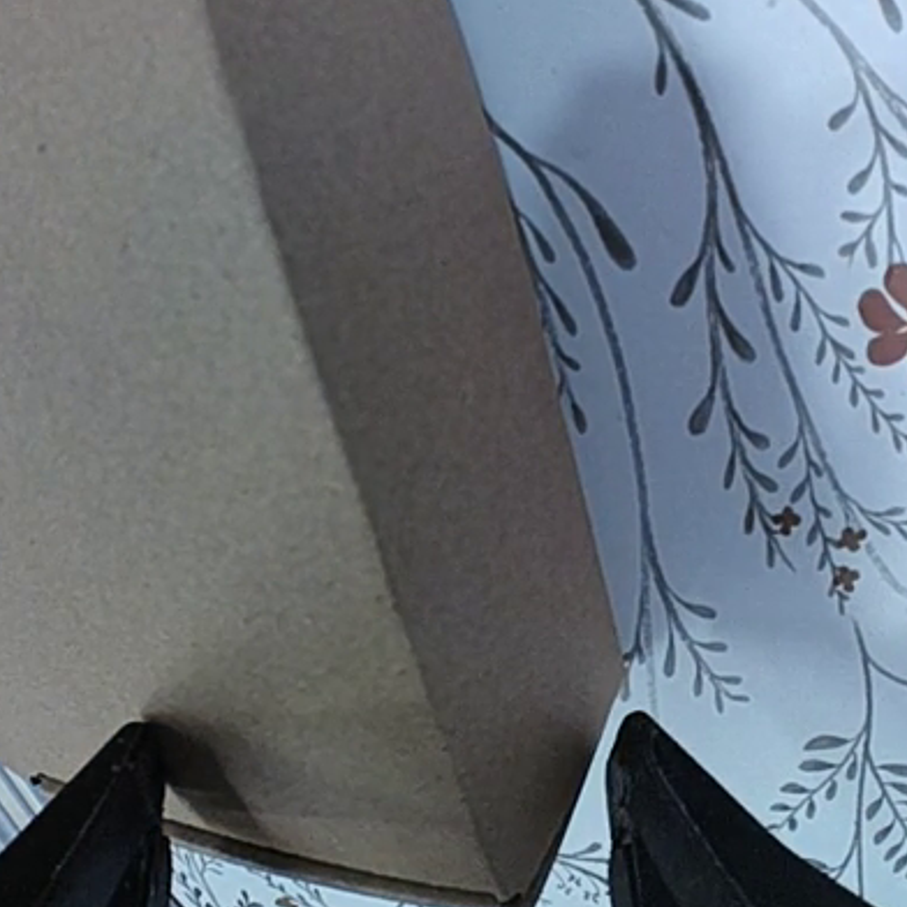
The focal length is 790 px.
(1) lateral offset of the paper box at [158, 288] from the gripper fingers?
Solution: 0.8 in left
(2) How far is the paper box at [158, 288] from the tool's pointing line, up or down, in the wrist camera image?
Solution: 2.6 in up
